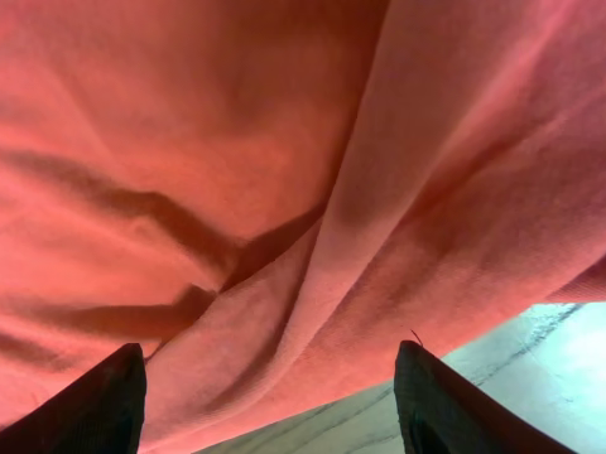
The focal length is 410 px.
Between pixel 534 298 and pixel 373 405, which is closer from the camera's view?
pixel 534 298

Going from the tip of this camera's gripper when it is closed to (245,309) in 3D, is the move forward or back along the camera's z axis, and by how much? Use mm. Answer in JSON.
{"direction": "forward", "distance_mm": 49}

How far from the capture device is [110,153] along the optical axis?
0.158 m

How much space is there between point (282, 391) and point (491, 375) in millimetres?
73

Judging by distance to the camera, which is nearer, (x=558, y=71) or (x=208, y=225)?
(x=558, y=71)

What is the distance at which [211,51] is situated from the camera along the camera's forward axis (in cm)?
13.2

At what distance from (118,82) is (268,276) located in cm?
9.1

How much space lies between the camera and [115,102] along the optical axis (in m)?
0.150

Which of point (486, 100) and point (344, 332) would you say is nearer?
point (486, 100)

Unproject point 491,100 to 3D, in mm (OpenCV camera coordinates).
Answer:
(48, -32, 108)

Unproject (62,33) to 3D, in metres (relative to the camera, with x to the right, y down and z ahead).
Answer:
(-0.091, -0.073, 0.146)

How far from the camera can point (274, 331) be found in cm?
14.0

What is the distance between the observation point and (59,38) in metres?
0.147

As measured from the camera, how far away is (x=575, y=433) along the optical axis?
14.7cm

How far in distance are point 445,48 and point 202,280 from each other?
0.373ft

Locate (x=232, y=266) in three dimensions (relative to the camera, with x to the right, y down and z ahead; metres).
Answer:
(-0.027, 0.015, 0.154)

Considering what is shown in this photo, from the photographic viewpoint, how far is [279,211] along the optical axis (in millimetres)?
145

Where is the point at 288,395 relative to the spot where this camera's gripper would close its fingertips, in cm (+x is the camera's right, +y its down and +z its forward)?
(0.3, 2.7, 5.4)

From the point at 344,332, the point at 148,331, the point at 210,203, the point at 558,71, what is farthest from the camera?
the point at 148,331

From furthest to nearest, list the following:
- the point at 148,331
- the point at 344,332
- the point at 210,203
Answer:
the point at 148,331
the point at 210,203
the point at 344,332

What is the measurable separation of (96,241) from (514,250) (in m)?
0.164

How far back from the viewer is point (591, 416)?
14.2cm

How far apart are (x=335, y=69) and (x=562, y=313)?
102 mm

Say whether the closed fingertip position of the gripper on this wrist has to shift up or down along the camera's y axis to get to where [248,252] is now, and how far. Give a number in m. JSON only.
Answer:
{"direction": "up", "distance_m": 0.025}

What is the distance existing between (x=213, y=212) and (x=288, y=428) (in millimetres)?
108

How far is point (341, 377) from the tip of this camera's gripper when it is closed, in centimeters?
5.1

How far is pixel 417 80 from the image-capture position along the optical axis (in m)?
0.099
